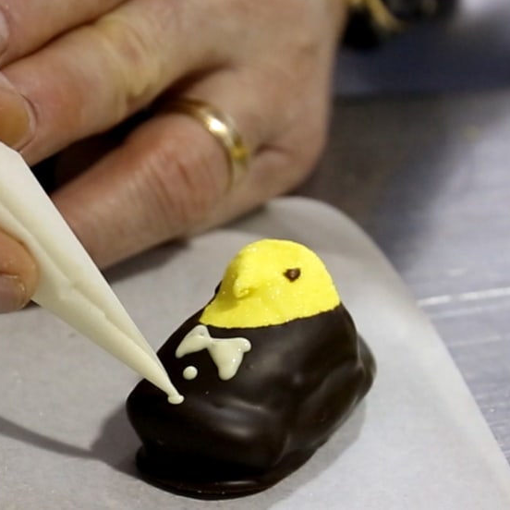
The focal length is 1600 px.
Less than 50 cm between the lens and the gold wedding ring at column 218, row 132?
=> yes
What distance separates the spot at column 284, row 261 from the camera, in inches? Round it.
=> Close to 11 in.
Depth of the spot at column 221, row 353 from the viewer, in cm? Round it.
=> About 28 cm.
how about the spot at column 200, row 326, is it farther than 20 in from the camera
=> no
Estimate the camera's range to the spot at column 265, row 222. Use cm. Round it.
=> The camera is 36 cm from the spot at column 265, row 222.
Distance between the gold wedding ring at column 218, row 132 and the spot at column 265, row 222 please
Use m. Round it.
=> Close to 0.03 m.
